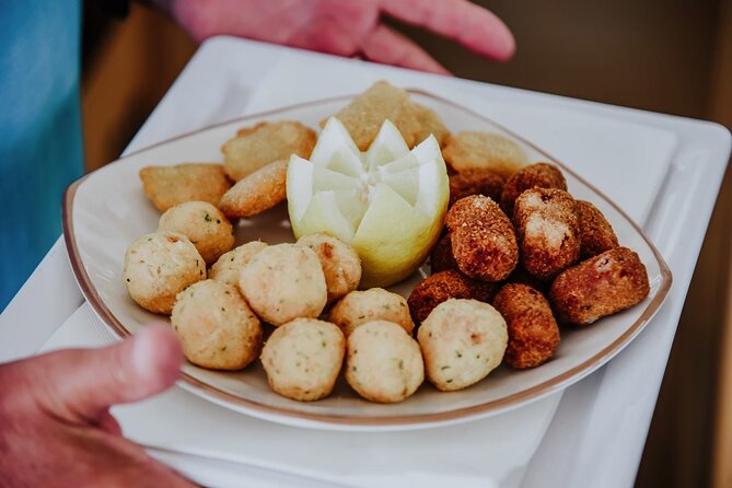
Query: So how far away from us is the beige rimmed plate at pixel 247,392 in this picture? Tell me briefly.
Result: Around 20.0 in.
